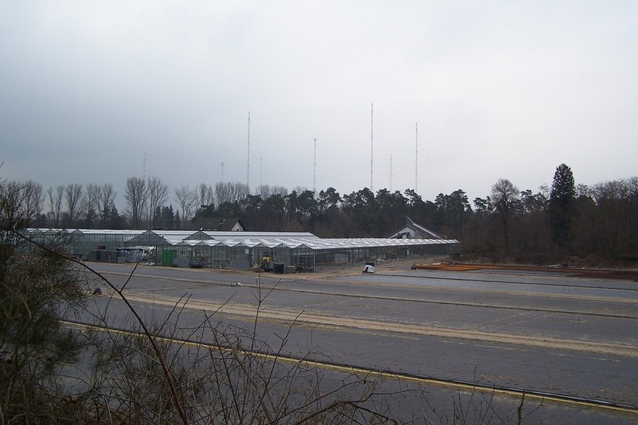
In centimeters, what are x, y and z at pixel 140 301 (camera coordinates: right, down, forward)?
(-860, 427, 2495)

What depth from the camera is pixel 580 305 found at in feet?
89.4

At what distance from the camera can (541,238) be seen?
3105 inches

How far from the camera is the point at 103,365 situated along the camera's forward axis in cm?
583

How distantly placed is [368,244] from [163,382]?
211ft

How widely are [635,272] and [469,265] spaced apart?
55.8 ft

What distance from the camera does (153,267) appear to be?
54688 mm

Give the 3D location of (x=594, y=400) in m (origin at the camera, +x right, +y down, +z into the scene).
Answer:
(5.34, 3.65, 10.05)

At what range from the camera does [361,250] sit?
6109 cm

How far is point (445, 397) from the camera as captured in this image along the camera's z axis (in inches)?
389

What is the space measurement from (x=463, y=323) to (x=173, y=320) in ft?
35.9

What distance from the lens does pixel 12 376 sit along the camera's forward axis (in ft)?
14.2

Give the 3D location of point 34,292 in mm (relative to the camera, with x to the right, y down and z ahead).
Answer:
(-3437, 974, 6277)

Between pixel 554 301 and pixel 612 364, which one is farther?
pixel 554 301

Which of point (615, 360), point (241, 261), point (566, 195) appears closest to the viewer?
point (615, 360)

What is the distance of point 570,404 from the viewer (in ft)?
32.1

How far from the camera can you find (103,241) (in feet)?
221

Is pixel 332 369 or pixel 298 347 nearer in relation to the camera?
pixel 332 369

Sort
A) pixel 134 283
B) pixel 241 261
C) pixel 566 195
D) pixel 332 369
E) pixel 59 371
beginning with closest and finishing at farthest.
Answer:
pixel 59 371
pixel 332 369
pixel 134 283
pixel 241 261
pixel 566 195

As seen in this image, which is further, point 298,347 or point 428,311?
point 428,311

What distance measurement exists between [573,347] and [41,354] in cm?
1471

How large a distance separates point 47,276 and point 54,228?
23.7 metres

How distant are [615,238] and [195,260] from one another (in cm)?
5344
